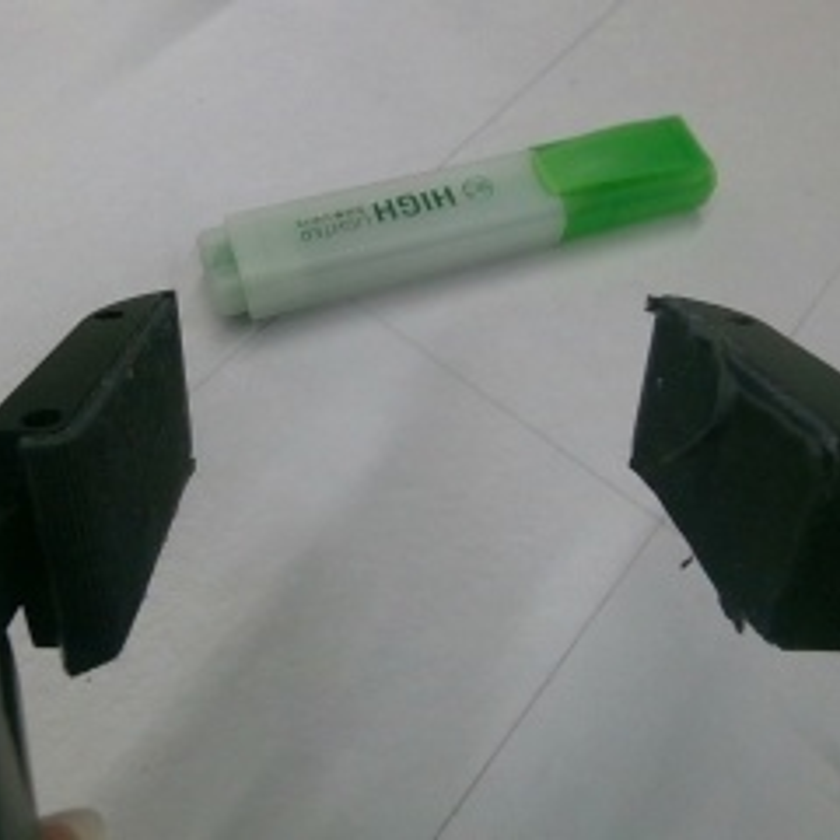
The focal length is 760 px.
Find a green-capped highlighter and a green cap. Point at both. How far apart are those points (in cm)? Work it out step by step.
Green-capped highlighter: at (295, 253), depth ≈ 16.6 cm
Green cap: at (628, 173), depth ≈ 17.5 cm
Gap in the image plane ≈ 7.9 cm
Depth gap = 17.5 - 16.6 = 0.9 cm
Straight-line distance = √(gap in the image plane² + depth gap²) = √(7.9² + 0.9²) = 8.0 cm
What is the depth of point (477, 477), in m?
0.157
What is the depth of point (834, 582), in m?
0.081
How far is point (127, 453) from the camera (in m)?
0.090
